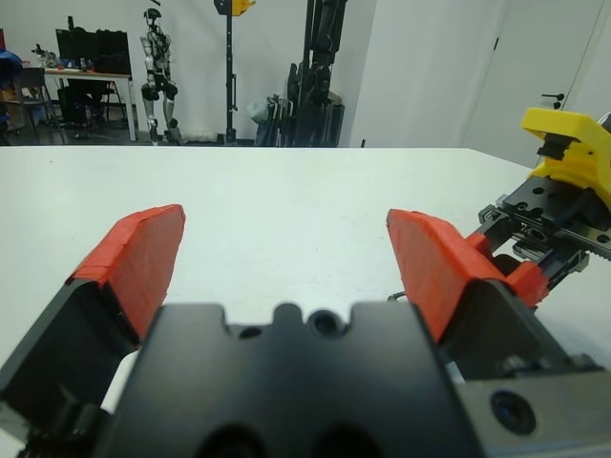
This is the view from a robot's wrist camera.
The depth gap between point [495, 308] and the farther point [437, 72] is 2399 mm.
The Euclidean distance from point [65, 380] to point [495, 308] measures 103 mm.
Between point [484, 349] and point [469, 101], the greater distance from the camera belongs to point [469, 101].
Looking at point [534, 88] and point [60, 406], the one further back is point [534, 88].
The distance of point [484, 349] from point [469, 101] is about 3367 mm.
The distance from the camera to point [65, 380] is 63 mm.
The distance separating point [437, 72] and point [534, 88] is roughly 743 mm.
